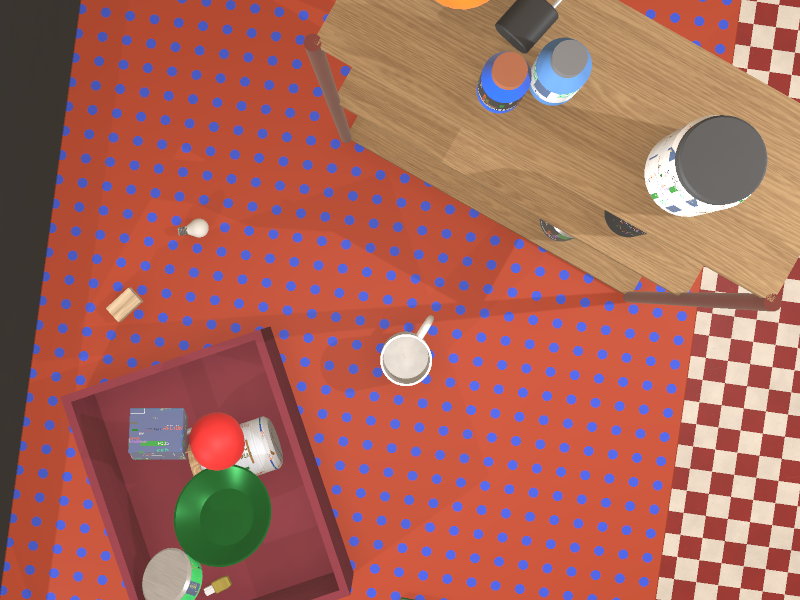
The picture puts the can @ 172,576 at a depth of 4.9 ft.
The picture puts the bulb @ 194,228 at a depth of 5.2 ft.
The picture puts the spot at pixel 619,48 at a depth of 3.3 ft.
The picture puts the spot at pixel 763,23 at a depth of 7.5 ft.
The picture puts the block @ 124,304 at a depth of 5.3 ft.
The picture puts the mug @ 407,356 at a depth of 5.3 ft.
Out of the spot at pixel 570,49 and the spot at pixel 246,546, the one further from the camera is the spot at pixel 246,546.
